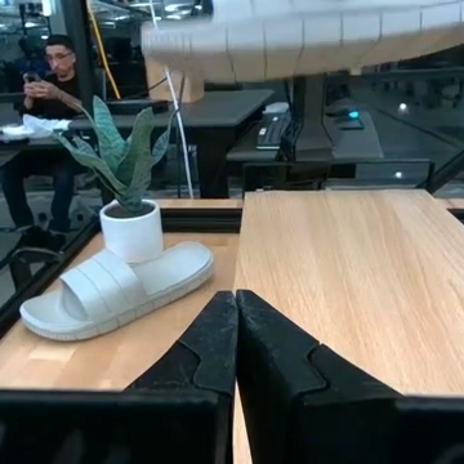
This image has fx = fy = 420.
how wide the strap @ <103, 284> is? In cm, please. Format: JSON
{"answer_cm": 9.0}

How far is the strap @ <103, 284> from where the picture was taken? In cm, please. Format: JSON
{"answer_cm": 49.9}

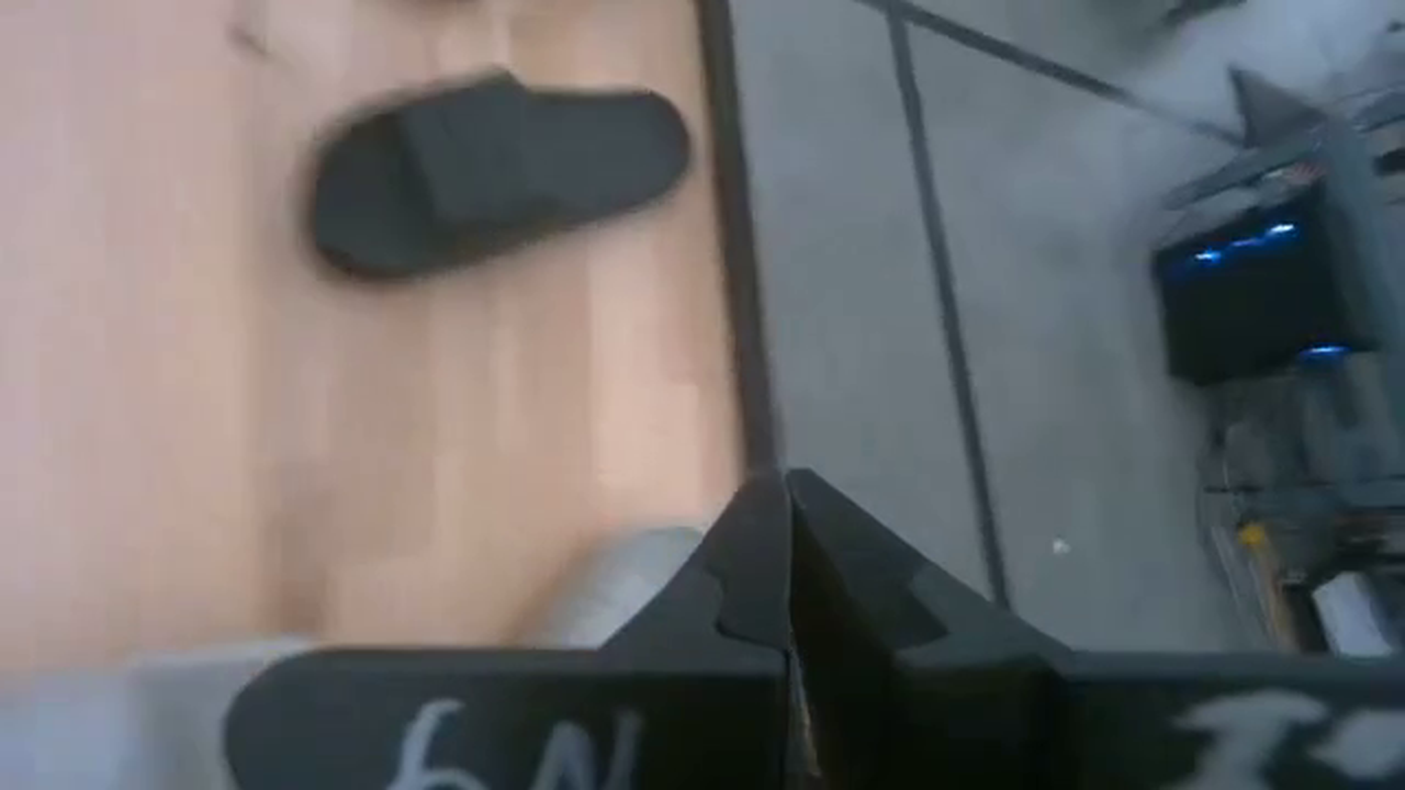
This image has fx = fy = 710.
how wide the black slide is? In cm, please. Format: JSON
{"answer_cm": 9.1}

How far is the black slide from where the picture was taken? In cm, please. Format: JSON
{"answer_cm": 38.2}

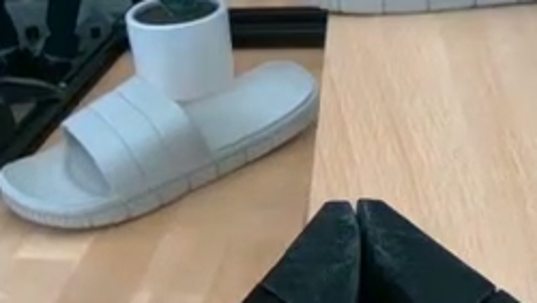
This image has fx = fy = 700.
How far is the strap @ <140, 138> from where the picture was taken? In cm, please. Format: JSON
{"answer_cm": 49.3}

